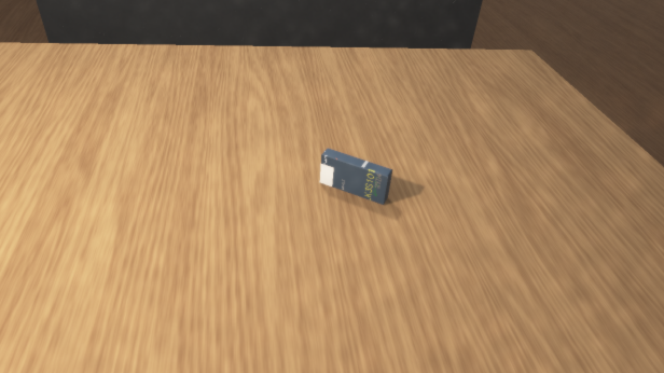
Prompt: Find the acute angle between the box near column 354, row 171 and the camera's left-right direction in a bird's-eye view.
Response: 26 degrees

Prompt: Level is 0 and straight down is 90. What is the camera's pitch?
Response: 40 degrees

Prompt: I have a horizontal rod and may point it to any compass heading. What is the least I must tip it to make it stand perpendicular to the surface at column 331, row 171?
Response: 0 degrees

